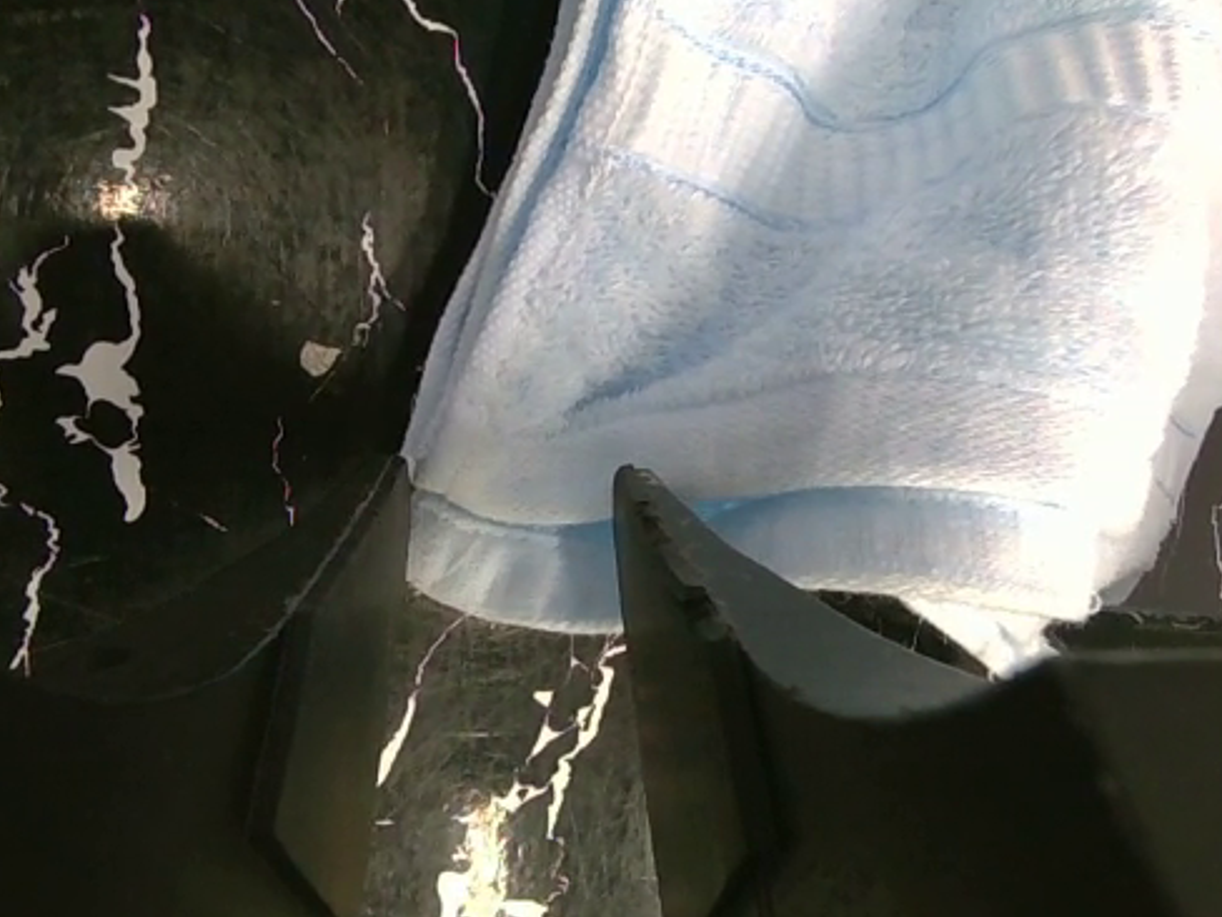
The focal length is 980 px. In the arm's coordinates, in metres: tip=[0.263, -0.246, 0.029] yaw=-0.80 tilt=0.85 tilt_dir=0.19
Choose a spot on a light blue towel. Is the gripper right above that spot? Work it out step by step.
Light blue towel: at (905, 221)
Going straight down, the gripper lands at: (458, 470)
Error right in the picture ≈ 0.076 m
Error up in the picture ≈ 0.041 m
Picture right, in the arm's axes = (cos(yaw), sin(yaw)) = (cos(-0.80), sin(-0.80)) = (0.697, -0.717)
Picture up, in the arm's axes = (-sin(yaw), cos(yaw)) = (0.717, 0.697)
Move = error right · picture right + error up · picture up = 0.076 · (0.697, -0.717) + 0.041 · (0.717, 0.697) = (0.082, -0.026) m
Goal = tip + move = (0.263, -0.246) + (0.082, -0.026) = (0.345, -0.272) m
Length of the move = √(0.082² + (-0.026)²) = 0.086 m
Lined up (within 0.02 m)? 0.086 ≥ 0.02, so no
